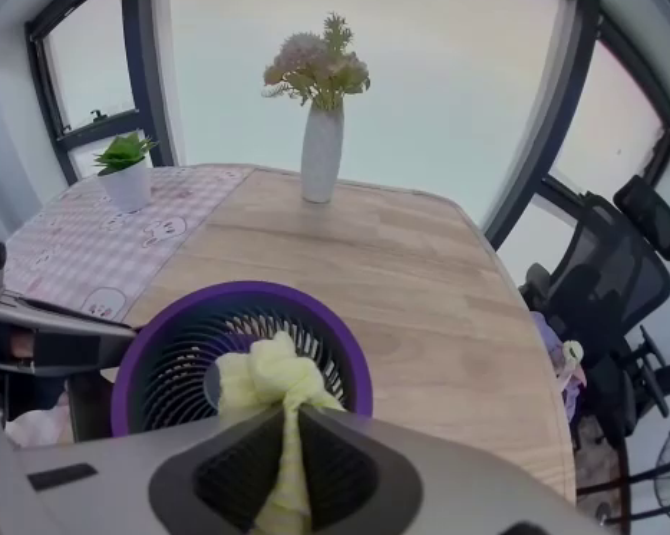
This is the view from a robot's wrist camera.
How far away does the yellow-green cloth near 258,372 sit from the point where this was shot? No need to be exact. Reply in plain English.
In this image, the depth of the yellow-green cloth near 258,372 is roughly 104 millimeters.
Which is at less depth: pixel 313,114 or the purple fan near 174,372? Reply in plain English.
Checking pixel 313,114 against the purple fan near 174,372, the one with less depth is the purple fan near 174,372.
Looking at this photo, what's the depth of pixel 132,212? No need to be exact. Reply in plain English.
Looking through the camera, pixel 132,212 is about 340 millimeters away.
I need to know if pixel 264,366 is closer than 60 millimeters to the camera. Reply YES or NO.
NO
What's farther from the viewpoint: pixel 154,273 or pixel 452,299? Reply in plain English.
Comparing pixel 452,299 and pixel 154,273, the more distant object is pixel 452,299.
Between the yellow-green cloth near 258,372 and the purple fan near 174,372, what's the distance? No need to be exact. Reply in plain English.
The yellow-green cloth near 258,372 and the purple fan near 174,372 sit about 71 millimeters from each other.
